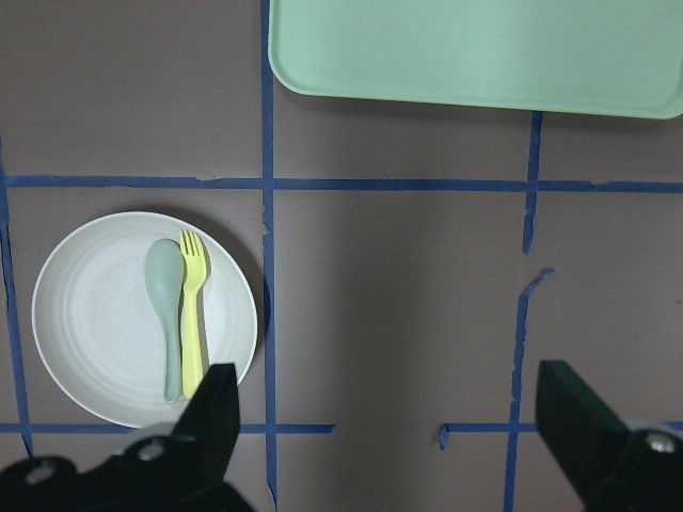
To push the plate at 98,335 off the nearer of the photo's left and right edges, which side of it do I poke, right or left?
Right.
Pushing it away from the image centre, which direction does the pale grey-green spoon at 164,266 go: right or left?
Left.
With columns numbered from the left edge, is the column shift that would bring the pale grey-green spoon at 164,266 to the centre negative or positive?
Positive.
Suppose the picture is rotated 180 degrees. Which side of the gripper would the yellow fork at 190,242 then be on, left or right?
Right.
